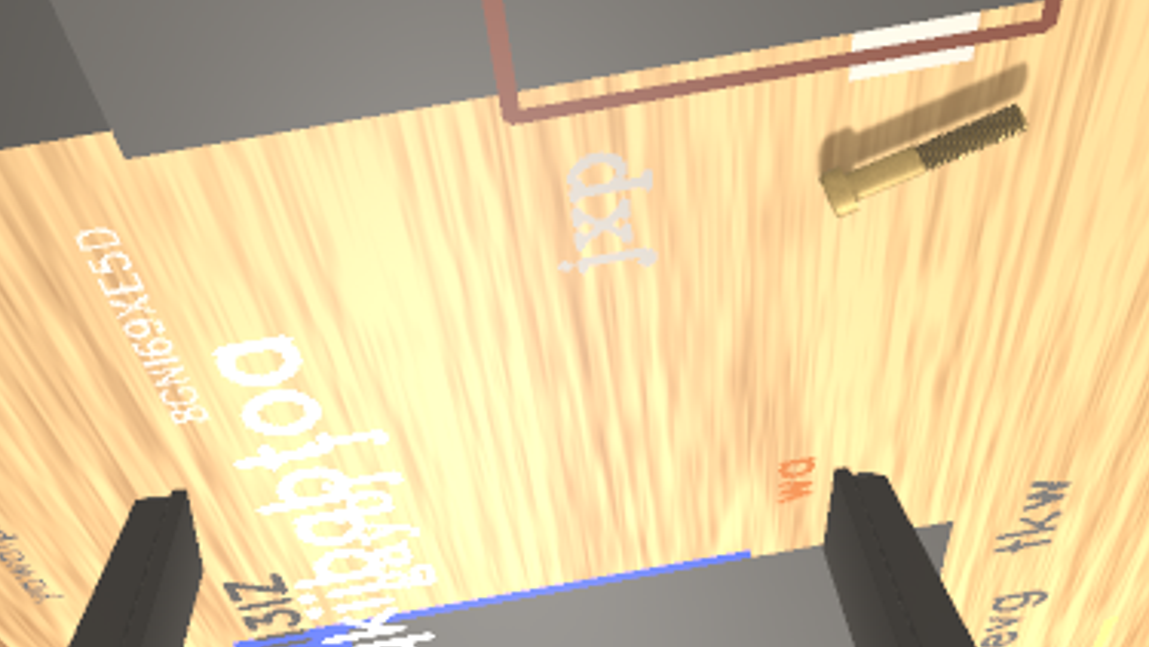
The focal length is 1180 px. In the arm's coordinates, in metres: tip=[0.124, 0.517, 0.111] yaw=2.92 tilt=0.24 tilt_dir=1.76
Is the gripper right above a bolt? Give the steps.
Bolt: pixel (917, 160)
Where the gripper would land: (451, 57)
Gap right in the image ≈ 0.071 m
Gap up in the image ≈ -0.023 m
Image right, in the arm's axes = (cos(yaw), sin(yaw)) = (cos(2.92), sin(2.92)) = (-0.976, 0.220)
Image up, in the arm's axes = (-sin(yaw), cos(yaw)) = (-0.220, -0.976)
Move = gap right × image right + gap up × image up = 0.071 × (-0.976, 0.220) + (-0.023) × (-0.220, -0.976) = (-0.064, 0.038) m
Goal = tip + move = (0.124, 0.517) + (-0.064, 0.038) = (0.060, 0.555) m
Distance to move = √((-0.064)² + 0.038²) = 0.074 m
Lined up (within 0.02 m)? 0.074 ≥ 0.02, so no
